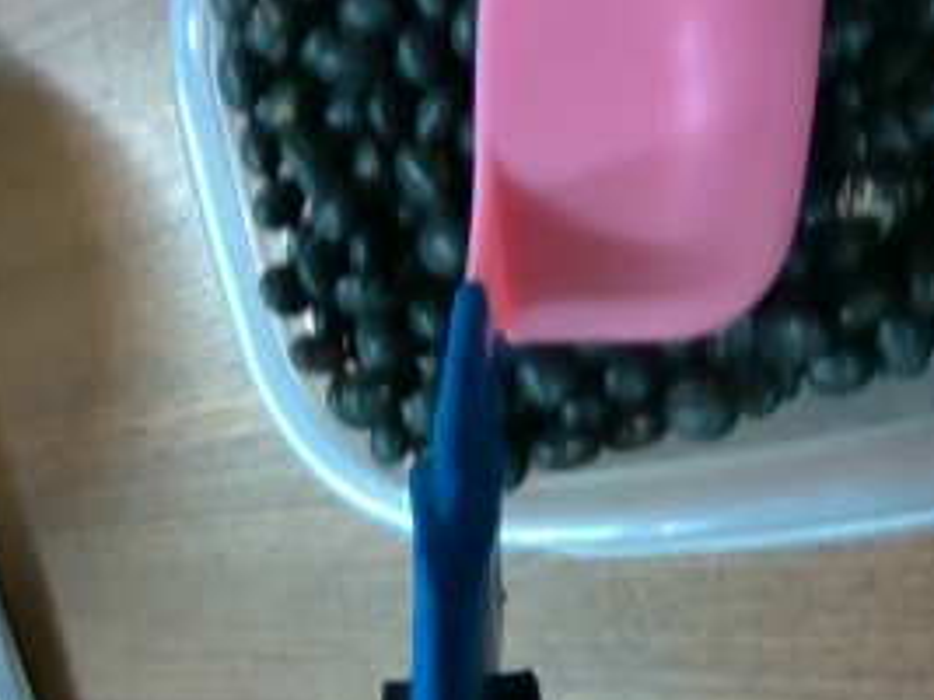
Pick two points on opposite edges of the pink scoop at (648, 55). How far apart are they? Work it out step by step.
Physical size ≈ 3.9 cm
Edge pixels: (481, 49), (817, 62)
Size in pixels = √((817 - 481)² + (62 - 49)²) = 336 px
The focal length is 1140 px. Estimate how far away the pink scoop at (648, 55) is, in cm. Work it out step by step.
Distance from the camera = focal length · physical size / size in pixels = 1140 · 3.9 / 336 = 13.2 cm
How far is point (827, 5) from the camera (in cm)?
16.3
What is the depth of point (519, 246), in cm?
12.9
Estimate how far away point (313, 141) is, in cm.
16.6
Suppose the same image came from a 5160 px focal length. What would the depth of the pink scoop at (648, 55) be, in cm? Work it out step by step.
Distance from the camera = focal length · physical size / size in pixels = 5160 · 3.9 / 336 = 59.9 cm
